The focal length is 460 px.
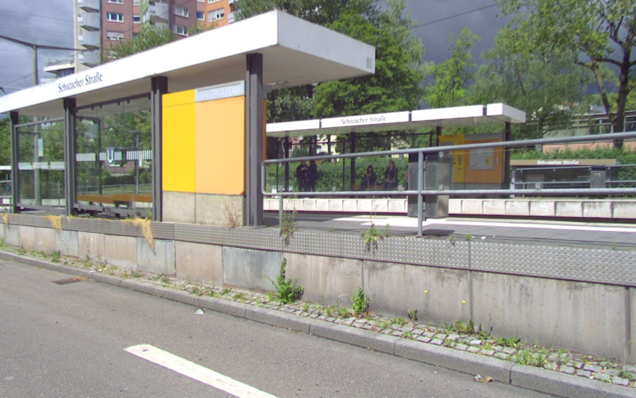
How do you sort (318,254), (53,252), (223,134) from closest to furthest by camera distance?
(318,254), (223,134), (53,252)

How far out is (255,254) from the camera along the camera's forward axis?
6144 millimetres

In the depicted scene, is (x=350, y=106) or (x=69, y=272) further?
(x=350, y=106)

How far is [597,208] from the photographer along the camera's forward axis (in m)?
11.4

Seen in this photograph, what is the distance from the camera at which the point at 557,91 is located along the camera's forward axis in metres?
31.7

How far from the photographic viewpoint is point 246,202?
633 cm

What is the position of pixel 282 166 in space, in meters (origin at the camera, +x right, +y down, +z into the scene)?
(-0.46, -0.41, 5.95)

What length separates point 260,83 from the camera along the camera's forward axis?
242 inches

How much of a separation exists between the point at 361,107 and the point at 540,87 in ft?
48.0

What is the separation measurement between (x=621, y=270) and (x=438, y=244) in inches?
57.4

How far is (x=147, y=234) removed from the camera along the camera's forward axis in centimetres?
772

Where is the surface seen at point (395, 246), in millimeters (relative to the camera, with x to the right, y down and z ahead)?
(793, 476, 4817)

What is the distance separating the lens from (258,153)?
617 centimetres

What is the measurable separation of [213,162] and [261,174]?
0.95 metres

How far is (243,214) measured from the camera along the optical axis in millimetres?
6322

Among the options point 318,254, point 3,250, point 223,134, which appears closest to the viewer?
point 318,254

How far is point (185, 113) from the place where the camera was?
7.07 meters

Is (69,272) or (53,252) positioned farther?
(53,252)

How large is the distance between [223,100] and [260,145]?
95 cm

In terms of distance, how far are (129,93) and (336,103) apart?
2881 cm

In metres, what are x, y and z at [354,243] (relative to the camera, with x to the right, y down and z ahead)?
(0.40, 0.49, 5.19)

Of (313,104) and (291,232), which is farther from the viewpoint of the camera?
(313,104)

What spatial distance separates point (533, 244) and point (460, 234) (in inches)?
26.4
